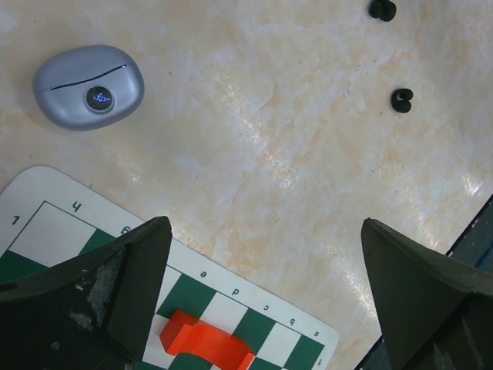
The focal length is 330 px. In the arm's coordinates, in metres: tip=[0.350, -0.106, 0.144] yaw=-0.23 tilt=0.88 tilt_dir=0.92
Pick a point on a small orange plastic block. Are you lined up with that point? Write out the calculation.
Small orange plastic block: at (189, 337)
Spot straight below the gripper: (191, 196)
Gap right in the picture: about -0.008 m
Gap up in the picture: about -0.110 m
Picture right, in the arm's axes = (cos(yaw), sin(yaw)) = (cos(-0.23), sin(-0.23)) = (0.974, -0.228)
Picture up, in the arm's axes = (-sin(yaw), cos(yaw)) = (0.228, 0.974)
Move = gap right * picture right + gap up * picture up = -0.008 * (0.974, -0.228) + (-0.110) * (0.228, 0.974) = (-0.033, -0.105) m
Goal = tip + move = (0.350, -0.106) + (-0.033, -0.105) = (0.317, -0.211) m
Length of the move = sqrt((-0.033)^2 + (-0.105)^2) = 0.110 m
Lined up (within 0.02 m)? 0.110 >= 0.02, so no
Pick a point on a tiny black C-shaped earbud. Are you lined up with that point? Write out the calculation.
Tiny black C-shaped earbud: at (401, 95)
Spot straight below the gripper: (191, 196)
Gap right in the picture: about 0.229 m
Gap up in the picture: about 0.096 m
Picture right, in the arm's axes = (cos(yaw), sin(yaw)) = (cos(-0.23), sin(-0.23)) = (0.974, -0.228)
Picture up, in the arm's axes = (-sin(yaw), cos(yaw)) = (0.228, 0.974)
Move = gap right * picture right + gap up * picture up = 0.229 * (0.974, -0.228) + 0.096 * (0.228, 0.974) = (0.245, 0.041) m
Goal = tip + move = (0.350, -0.106) + (0.245, 0.041) = (0.595, -0.065) m
Length of the move = sqrt(0.245^2 + 0.041^2) = 0.248 m
Lined up (within 0.02 m)? 0.248 >= 0.02, so no
